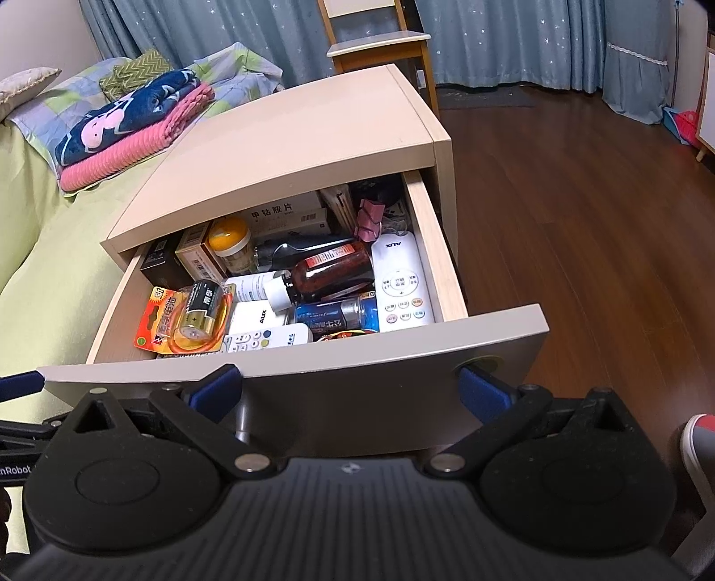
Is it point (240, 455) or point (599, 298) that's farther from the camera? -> Point (599, 298).
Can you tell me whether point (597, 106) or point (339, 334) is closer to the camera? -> Point (339, 334).
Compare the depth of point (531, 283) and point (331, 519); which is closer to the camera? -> Point (331, 519).
